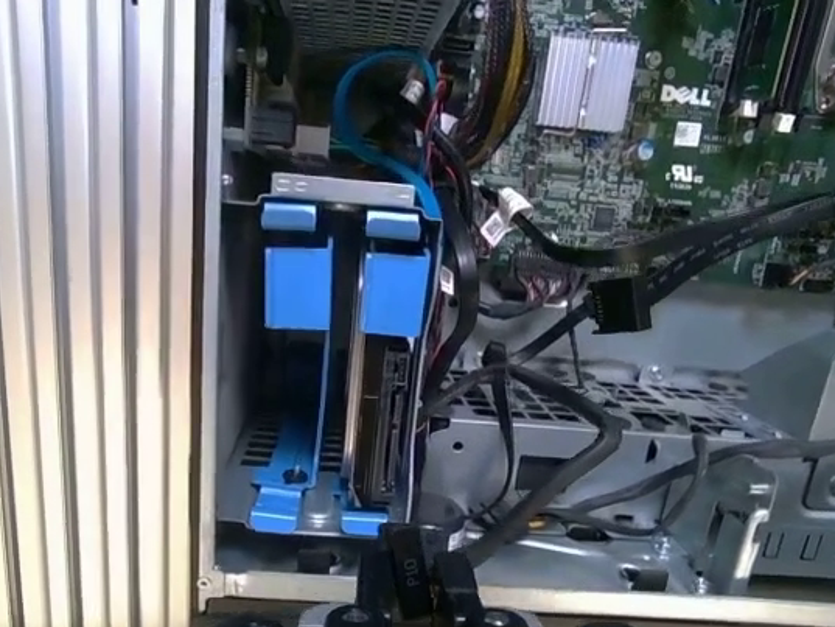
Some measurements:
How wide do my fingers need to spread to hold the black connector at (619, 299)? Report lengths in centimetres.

1.5 cm

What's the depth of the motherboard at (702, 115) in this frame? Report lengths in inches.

12.2 in

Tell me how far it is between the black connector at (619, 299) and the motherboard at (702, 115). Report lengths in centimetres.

22.1 cm

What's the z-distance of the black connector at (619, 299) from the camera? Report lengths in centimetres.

15.4 cm

